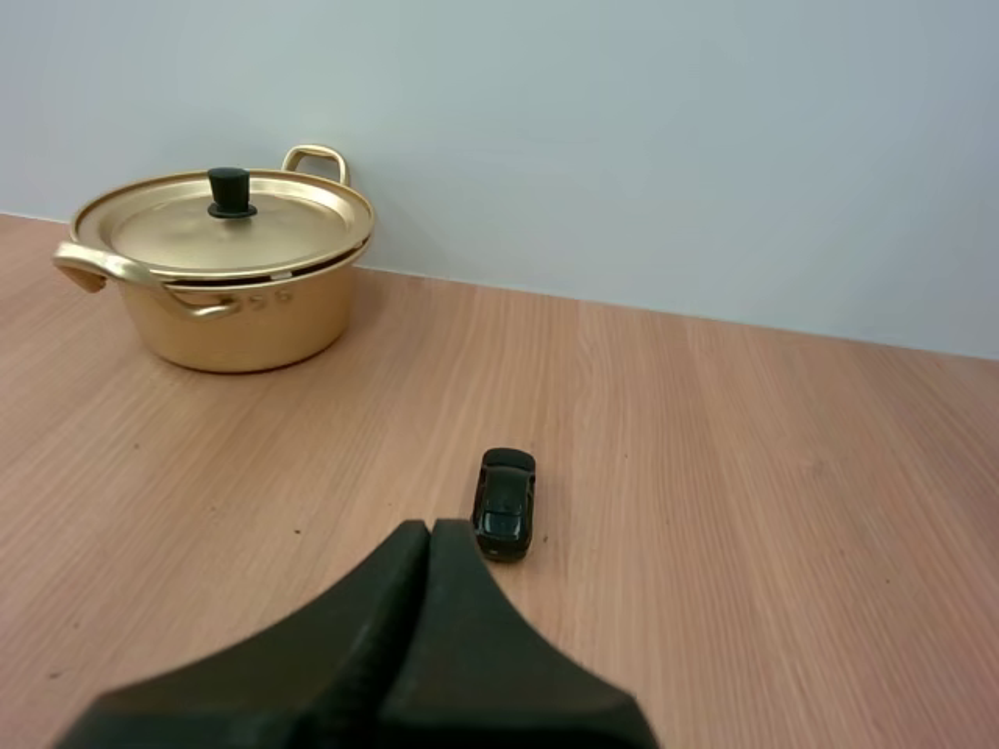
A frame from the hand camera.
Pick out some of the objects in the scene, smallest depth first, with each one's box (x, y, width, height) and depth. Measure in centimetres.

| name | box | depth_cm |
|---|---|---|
| black toy car | [471, 448, 64, 112] | 26.3 |
| gold metal pot | [53, 145, 320, 228] | 30.6 |

